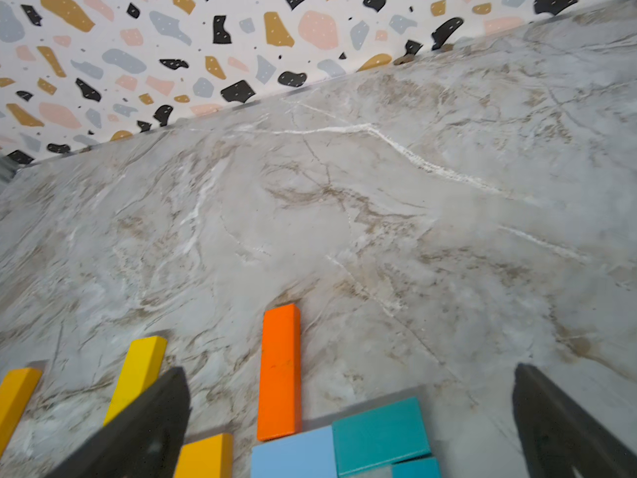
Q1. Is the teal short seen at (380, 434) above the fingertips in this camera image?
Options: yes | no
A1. no

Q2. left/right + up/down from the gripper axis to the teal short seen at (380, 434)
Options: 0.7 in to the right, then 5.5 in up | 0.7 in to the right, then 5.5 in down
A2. 0.7 in to the right, then 5.5 in down

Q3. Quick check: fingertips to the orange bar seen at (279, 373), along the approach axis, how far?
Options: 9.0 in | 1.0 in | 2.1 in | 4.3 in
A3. 4.3 in

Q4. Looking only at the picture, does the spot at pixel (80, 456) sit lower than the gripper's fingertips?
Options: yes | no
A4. yes

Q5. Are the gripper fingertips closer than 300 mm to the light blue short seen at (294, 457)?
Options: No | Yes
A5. Yes

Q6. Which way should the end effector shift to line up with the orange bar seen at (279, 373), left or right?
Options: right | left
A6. left

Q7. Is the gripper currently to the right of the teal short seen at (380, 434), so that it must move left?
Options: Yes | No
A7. No

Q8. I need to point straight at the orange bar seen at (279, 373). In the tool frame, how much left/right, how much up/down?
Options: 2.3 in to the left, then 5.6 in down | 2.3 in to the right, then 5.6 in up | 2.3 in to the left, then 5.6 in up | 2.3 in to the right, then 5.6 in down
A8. 2.3 in to the left, then 5.6 in down

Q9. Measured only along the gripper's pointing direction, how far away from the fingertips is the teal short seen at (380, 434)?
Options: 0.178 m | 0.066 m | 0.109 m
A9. 0.066 m

